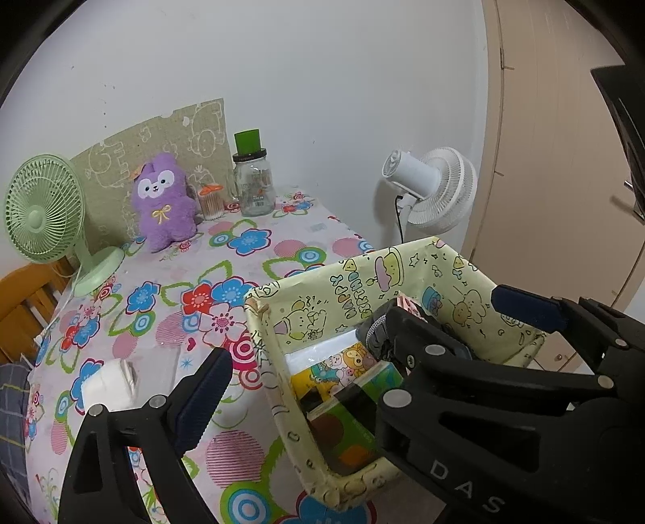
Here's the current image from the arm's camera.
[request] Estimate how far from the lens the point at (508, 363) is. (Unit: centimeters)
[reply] 14.5 centimetres
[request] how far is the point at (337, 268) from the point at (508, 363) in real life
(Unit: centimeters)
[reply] 16.2 centimetres
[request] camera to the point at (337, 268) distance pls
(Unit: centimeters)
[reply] 20.6 centimetres
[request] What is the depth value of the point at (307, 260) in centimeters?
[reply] 38.5 centimetres
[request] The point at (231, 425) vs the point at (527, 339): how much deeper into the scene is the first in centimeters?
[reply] 4.6 centimetres
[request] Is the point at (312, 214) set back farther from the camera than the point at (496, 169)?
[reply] no
